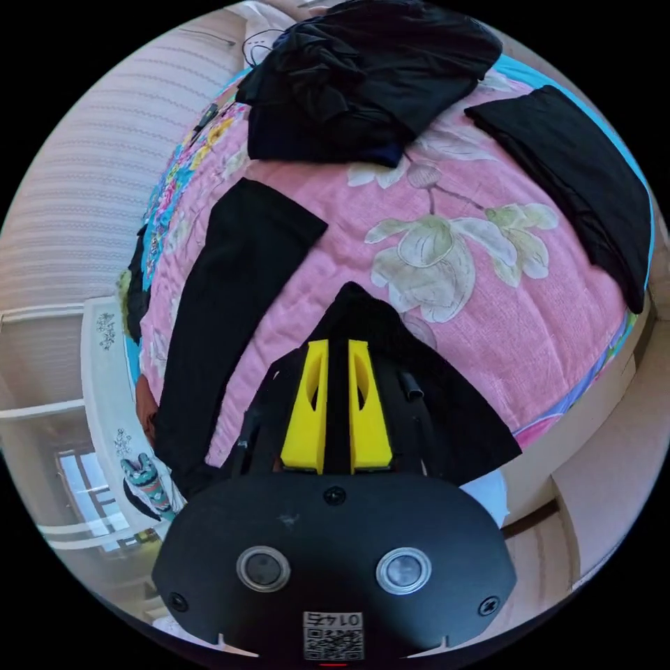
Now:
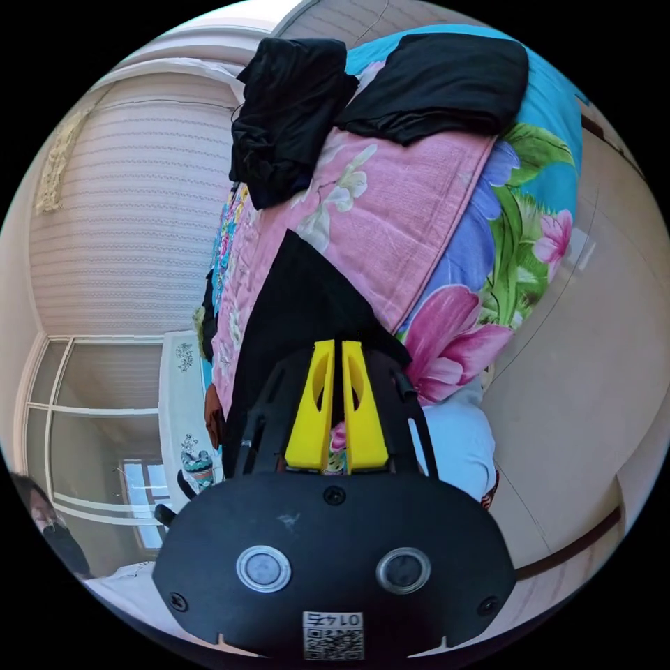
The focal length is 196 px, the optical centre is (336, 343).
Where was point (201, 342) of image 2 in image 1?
[125, 316]
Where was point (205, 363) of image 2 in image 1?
[130, 343]
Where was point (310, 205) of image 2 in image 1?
[404, 203]
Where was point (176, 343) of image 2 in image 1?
[96, 312]
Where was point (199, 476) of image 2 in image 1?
[148, 489]
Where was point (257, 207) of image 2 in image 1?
[256, 155]
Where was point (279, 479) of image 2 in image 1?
on the gripper
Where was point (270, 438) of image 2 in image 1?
on the gripper
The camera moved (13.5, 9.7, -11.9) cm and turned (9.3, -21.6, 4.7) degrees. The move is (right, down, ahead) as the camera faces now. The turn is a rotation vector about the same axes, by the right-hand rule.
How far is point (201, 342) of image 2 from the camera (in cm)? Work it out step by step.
Match in image 1: (125, 316)
Lens distortion: too large to triangulate
Depth ~ 129.8 cm
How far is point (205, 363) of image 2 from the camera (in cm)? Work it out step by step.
Match in image 1: (130, 343)
Lens distortion: too large to triangulate
Depth ~ 151.1 cm
